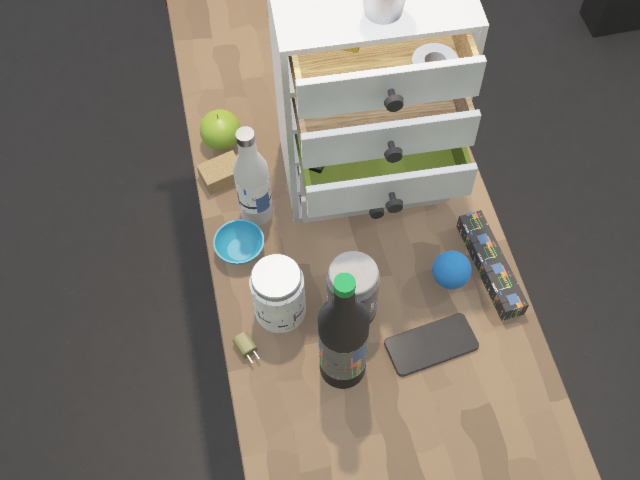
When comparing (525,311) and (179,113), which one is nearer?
(525,311)

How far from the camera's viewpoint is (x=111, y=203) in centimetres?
259.7

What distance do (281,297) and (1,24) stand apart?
2.36m

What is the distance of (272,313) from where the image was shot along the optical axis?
125.1 cm

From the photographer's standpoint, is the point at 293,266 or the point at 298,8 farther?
the point at 293,266

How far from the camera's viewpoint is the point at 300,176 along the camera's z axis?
129.5cm

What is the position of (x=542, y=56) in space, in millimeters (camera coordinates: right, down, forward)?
(829, -684, 2904)

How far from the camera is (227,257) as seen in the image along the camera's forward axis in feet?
4.56

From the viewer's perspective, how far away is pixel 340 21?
108.9 centimetres

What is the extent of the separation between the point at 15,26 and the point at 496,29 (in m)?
1.86

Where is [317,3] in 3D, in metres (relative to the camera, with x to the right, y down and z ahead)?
(-0.004, -0.336, 1.108)

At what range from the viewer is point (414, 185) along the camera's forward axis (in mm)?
1192

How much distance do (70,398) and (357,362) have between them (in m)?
1.35

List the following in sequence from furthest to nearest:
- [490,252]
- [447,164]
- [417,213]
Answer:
1. [417,213]
2. [490,252]
3. [447,164]

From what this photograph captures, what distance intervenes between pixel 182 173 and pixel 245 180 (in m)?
1.39

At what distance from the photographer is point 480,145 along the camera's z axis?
269.7 centimetres

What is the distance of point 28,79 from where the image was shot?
2887 mm

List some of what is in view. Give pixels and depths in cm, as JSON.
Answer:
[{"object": "box", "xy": [218, 172], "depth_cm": 145.3}, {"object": "plug", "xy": [245, 345], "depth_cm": 128.6}]
